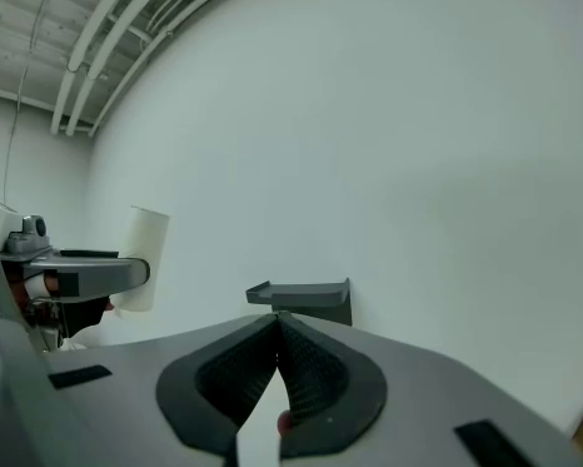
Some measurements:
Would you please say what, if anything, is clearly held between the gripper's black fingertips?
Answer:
Nothing is clearly held
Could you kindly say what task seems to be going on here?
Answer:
Unclear, perhaps handling a paper roll
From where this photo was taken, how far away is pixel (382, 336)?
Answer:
12.7 inches.
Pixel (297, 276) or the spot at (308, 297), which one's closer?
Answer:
The spot at (308, 297).
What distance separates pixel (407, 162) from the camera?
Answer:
11.7 inches.
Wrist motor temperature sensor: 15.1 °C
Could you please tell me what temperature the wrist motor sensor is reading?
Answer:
The wrist motor temperature sensor reads 15.1 °C.
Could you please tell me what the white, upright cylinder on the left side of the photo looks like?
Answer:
A paper towel roll
